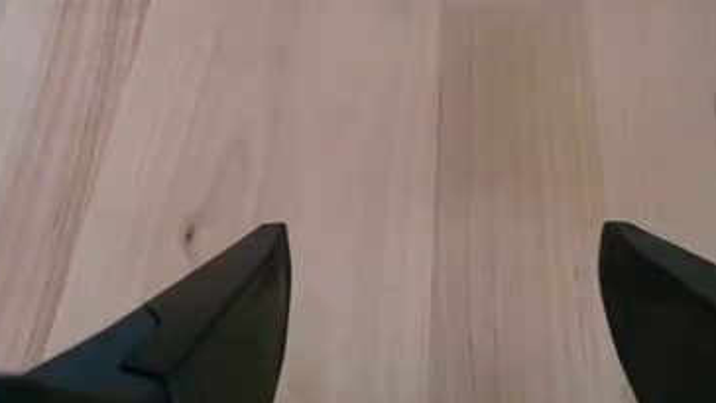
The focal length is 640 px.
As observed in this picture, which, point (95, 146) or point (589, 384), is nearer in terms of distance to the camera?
point (589, 384)

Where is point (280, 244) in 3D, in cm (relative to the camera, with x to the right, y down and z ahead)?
(-1.1, 0.6, 9.5)

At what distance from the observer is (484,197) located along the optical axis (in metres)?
0.176

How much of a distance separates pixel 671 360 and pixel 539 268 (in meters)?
0.085

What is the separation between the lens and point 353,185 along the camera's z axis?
178 mm

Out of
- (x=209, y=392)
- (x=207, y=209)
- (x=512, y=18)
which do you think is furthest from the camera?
(x=512, y=18)

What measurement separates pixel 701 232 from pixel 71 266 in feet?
0.552

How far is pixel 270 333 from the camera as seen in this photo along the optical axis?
0.294ft

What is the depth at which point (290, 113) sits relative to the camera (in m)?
0.188

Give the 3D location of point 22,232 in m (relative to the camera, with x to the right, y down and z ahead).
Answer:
(-0.090, 0.008, 0.176)

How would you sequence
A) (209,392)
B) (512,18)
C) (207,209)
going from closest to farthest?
(209,392), (207,209), (512,18)

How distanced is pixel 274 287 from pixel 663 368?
54mm

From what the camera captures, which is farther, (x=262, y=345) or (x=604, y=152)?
(x=604, y=152)

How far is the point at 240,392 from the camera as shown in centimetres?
7.9

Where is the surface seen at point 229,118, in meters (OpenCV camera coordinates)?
(-0.038, -0.024, 0.188)

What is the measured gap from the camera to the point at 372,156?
182 millimetres

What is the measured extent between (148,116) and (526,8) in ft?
0.402

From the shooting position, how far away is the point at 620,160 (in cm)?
17.9

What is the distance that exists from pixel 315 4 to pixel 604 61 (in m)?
0.093

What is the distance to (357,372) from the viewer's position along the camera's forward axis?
0.160 metres

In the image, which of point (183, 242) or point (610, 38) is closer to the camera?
point (183, 242)

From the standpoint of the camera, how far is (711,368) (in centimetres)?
7.5
